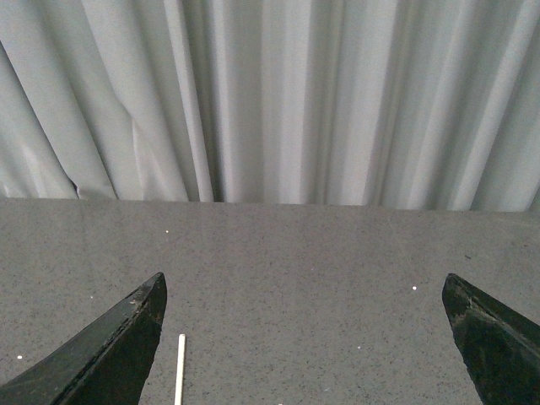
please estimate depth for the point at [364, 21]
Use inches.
21.6 inches
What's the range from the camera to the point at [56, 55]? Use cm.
55.9 centimetres
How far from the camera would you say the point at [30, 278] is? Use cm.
50.6 centimetres
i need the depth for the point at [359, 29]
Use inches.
22.1 inches
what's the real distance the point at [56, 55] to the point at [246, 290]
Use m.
0.502 metres
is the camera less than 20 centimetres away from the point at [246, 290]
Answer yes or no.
No
